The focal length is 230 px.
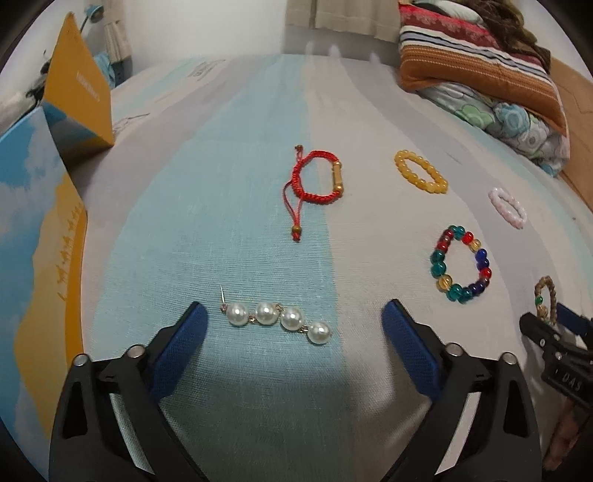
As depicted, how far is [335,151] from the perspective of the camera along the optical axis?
8.41 inches

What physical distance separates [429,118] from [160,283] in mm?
571

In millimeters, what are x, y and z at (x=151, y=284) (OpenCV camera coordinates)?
(-83, 23, 111)

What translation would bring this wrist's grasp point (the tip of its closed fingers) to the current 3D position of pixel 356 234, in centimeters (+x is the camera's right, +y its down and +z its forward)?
(3.9, -4.1, 1.1)

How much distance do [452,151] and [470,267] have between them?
0.243 metres

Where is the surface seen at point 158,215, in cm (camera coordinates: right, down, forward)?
(-10.0, -2.1, 14.3)

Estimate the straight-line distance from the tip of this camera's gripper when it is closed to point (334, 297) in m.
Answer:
0.027

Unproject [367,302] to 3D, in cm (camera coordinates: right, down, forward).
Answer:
(3.8, 3.1, 11.4)

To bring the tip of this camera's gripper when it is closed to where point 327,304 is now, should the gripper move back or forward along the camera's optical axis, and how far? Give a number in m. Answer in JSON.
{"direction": "back", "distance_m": 0.019}

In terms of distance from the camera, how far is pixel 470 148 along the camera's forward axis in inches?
12.10

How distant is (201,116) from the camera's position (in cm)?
28.9

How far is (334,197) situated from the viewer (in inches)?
6.18

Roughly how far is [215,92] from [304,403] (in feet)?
1.817

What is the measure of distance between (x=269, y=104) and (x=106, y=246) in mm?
325

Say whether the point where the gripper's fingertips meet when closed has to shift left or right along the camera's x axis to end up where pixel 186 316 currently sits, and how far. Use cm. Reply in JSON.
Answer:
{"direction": "left", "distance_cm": 4.8}

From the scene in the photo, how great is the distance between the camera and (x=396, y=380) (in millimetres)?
88

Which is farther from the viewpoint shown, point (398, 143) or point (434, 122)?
point (434, 122)

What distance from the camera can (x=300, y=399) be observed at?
83mm

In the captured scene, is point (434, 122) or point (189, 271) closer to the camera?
point (189, 271)

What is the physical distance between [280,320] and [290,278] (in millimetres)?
24

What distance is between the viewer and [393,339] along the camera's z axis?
9.3cm

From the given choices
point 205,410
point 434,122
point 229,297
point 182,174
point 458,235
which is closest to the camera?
point 205,410

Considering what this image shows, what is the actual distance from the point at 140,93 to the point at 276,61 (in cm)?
49.7

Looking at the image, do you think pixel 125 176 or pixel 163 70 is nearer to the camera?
pixel 125 176

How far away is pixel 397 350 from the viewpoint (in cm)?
8.8

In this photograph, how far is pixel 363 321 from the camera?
4.23 inches

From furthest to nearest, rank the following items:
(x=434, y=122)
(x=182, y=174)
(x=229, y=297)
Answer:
(x=434, y=122)
(x=182, y=174)
(x=229, y=297)
